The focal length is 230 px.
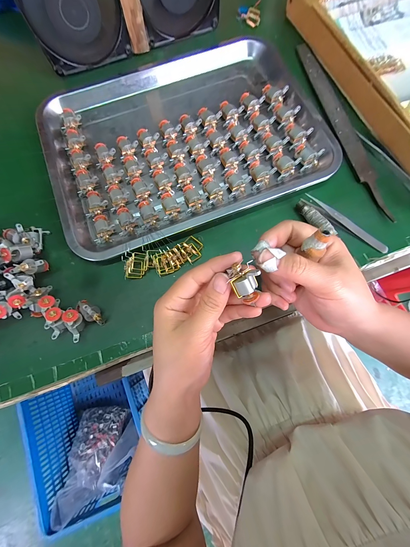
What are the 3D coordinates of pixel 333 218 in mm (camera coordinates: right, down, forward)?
(153, -66, 269)

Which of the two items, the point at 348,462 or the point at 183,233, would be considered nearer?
the point at 348,462

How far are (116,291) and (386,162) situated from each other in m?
0.375

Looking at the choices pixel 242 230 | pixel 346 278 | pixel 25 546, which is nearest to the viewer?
pixel 346 278

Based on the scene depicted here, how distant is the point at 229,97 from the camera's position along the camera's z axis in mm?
330

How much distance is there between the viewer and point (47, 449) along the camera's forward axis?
28.64 inches

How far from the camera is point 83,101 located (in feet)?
1.051

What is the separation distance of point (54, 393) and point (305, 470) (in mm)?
974

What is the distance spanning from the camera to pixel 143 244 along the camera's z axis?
256 millimetres

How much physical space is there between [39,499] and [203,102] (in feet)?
3.529

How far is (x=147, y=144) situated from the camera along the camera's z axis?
299 millimetres

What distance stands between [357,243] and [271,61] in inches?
11.81

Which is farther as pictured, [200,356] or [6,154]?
[6,154]

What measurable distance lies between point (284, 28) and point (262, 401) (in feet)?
2.004

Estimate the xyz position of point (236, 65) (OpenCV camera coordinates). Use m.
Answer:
(0.048, -0.322, 0.348)

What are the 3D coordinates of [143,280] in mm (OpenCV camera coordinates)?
(-72, 8, 263)

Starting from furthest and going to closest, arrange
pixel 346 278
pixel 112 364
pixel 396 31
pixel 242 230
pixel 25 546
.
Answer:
pixel 25 546
pixel 396 31
pixel 242 230
pixel 112 364
pixel 346 278

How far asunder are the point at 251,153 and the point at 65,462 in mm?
1085

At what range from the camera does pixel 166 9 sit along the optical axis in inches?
13.00

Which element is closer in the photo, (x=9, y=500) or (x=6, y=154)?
(x=6, y=154)

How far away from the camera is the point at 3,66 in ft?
1.223

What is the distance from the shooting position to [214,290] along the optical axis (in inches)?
7.00

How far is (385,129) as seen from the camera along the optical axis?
0.940 ft
